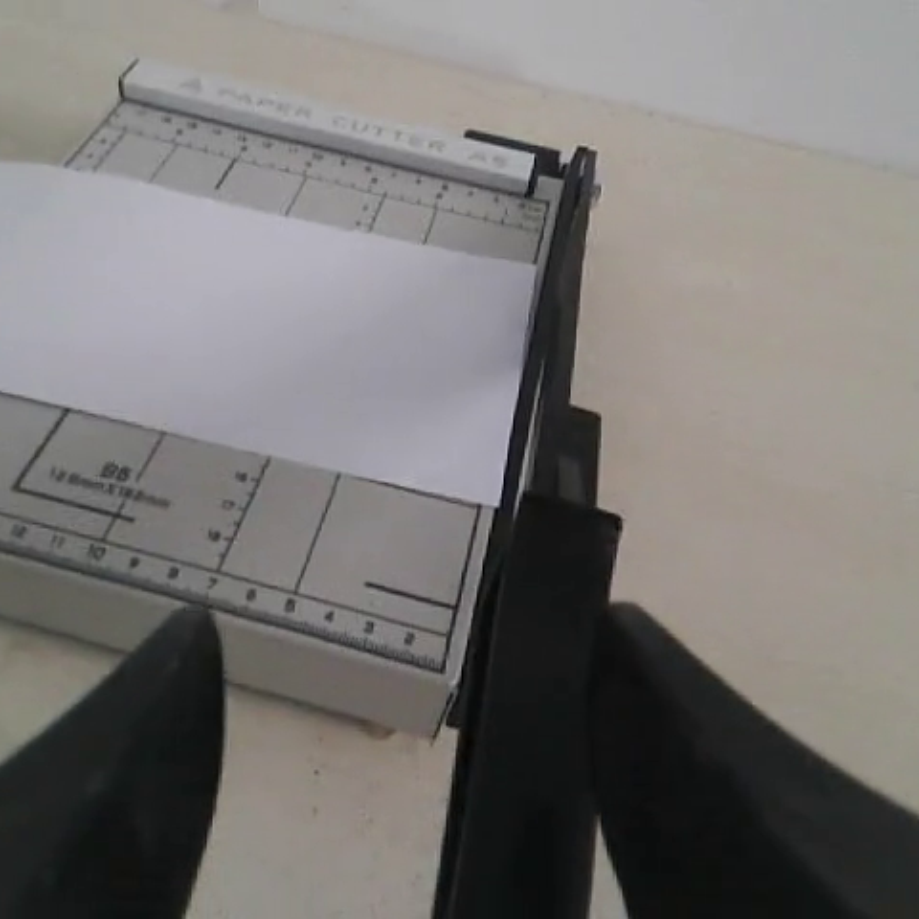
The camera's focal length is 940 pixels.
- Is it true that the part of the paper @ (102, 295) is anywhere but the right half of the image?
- yes
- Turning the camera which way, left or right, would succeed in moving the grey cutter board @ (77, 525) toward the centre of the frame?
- left
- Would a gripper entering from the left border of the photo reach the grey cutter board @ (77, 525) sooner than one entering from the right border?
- yes
